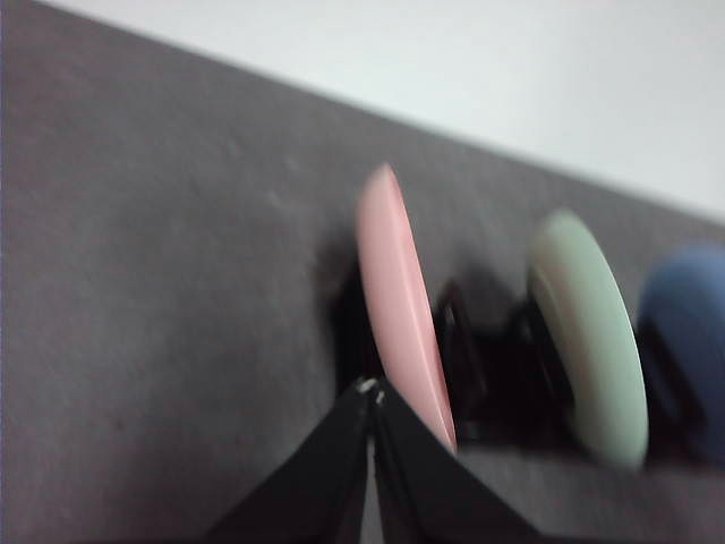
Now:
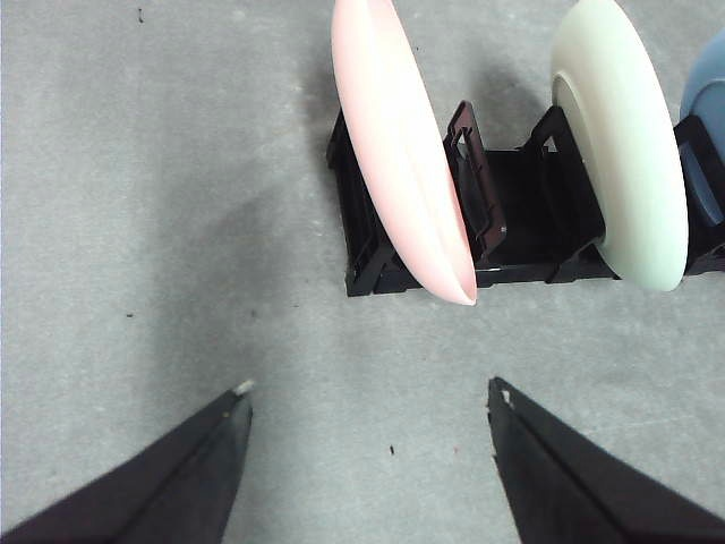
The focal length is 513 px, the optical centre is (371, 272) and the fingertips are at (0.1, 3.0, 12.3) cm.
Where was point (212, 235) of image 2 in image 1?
[216, 365]
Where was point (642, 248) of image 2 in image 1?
[608, 417]
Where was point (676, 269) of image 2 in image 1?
[639, 440]
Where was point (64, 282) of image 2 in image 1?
[66, 384]
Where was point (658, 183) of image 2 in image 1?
[620, 364]
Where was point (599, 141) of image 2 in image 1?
[568, 323]
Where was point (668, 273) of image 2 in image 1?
[632, 443]
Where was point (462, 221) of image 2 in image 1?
[444, 380]
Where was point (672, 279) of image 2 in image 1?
[635, 449]
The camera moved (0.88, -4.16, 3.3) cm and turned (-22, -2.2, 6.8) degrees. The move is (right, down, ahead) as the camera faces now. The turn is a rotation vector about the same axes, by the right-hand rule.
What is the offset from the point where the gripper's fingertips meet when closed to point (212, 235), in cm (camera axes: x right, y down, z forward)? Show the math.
In image 1: (216, 365)
Lens distortion: small
Without the rotation = (216, 365) rotated by (22, 2.2, -6.8) degrees = (238, 183)
Shift in y = 183 - 235 = -52 px
Pixels from centre = 183 - 272 = -89 px
Depth = (focal length * move down - pixels from centre * move ahead) / shift = (513 * (-4.16) - (-89) * 3.3) / (-52) = (-2134.08 - (-293.7)) / (-52) = -1840.38 / (-52) = 35.4 cm
Right of the camera = (x - centre x) * depth / focal length = (212 - 371) * 35.4 / 513 = -11.0 cm
Down from the camera = (y - centre y) * depth / focal length = (235 - 272) * 35.4 / 513 = -2.6 cm
Offset = (right, down, depth) - fingertips = (-11.0, -2.6, 35.4) - (0.1, 3.0, 12.3) = (-11.1, -5.6, 23.1) cm
Between the fingers? no
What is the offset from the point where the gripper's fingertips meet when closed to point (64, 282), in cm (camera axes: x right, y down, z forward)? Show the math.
In image 1: (66, 384)
Lens distortion: small
Without the rotation = (66, 384) rotated by (22, 2.2, -6.8) degrees = (101, 218)
Shift in y = 218 - 282 = -64 px
Pixels from centre = 218 - 272 = -54 px
Depth = (focal length * move down - pixels from centre * move ahead) / shift = (513 * (-4.16) - (-54) * 3.3) / (-64) = (-2134.08 - (-178.2)) / (-64) = -1955.88 / (-64) = 30.6 cm
Right of the camera ≈ -18.2 cm
Down from the camera ≈ 0.6 cm
Offset = (right, down, depth) - fingertips = (-18.2, 0.6, 30.6) - (0.1, 3.0, 12.3) = (-18.3, -2.4, 18.3) cm
Between the fingers? no
